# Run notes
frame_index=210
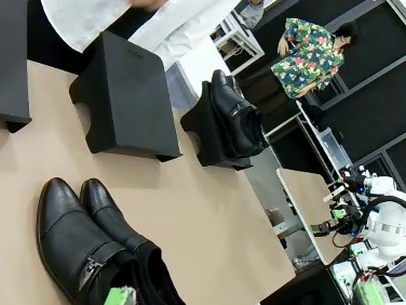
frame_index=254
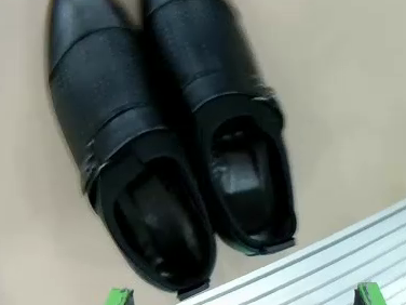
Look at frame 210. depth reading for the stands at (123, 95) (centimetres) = 75
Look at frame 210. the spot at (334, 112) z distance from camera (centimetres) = 459
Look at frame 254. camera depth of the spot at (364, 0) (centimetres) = 37
